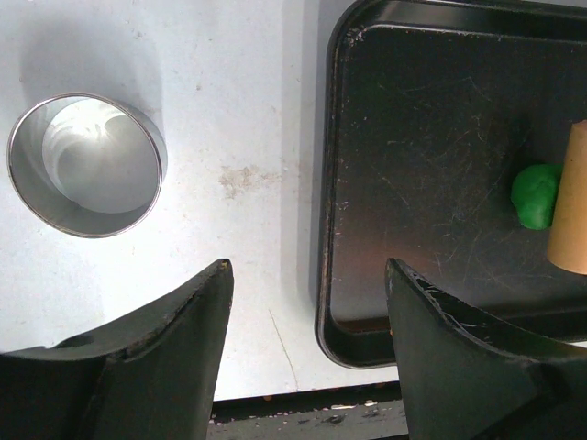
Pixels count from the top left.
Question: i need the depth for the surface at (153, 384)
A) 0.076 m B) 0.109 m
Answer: A)

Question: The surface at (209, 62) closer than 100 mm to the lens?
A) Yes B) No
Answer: B)

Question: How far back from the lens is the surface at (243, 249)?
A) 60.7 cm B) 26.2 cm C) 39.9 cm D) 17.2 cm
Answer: B)

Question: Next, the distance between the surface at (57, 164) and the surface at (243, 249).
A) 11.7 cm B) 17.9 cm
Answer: A)

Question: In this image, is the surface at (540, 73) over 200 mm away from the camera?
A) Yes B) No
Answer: A)

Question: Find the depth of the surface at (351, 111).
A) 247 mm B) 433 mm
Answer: A)

